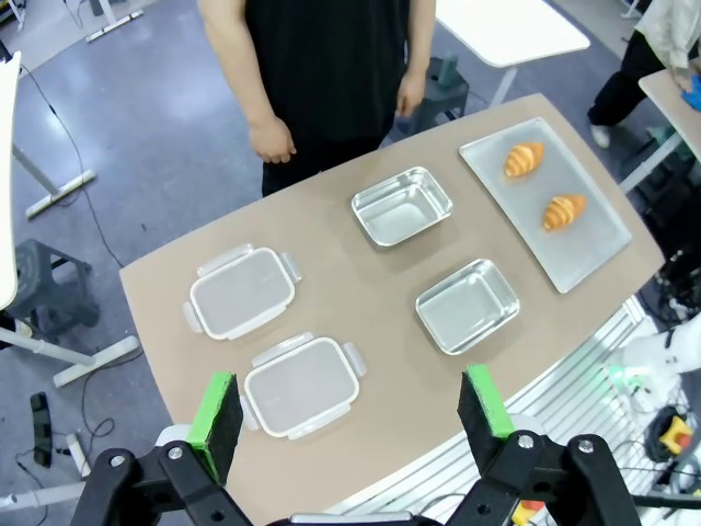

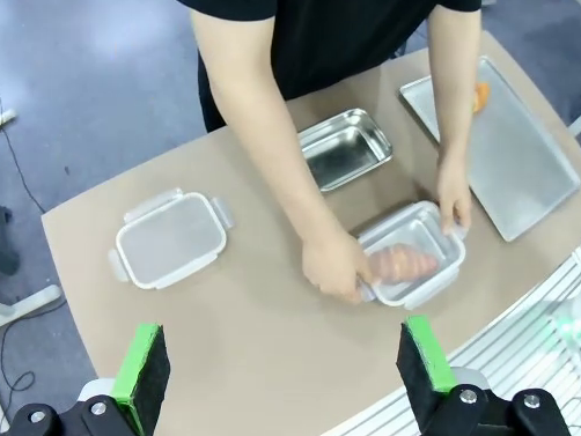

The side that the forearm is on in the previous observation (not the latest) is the left.
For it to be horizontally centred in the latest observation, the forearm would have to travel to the left.
